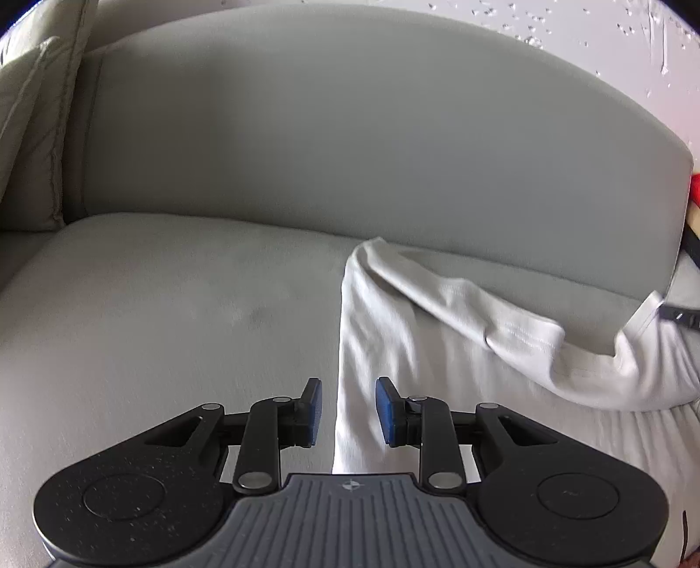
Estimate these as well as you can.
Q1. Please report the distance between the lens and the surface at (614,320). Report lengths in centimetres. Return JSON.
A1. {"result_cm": 25.5}

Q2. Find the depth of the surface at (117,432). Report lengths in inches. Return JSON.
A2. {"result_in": 5.5}

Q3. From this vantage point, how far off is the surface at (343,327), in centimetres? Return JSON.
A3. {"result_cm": 21.4}

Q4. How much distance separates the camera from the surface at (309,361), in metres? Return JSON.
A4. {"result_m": 0.195}

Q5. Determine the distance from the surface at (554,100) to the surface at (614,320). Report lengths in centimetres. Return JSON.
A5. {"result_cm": 23.5}

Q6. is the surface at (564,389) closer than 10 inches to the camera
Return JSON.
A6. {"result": true}

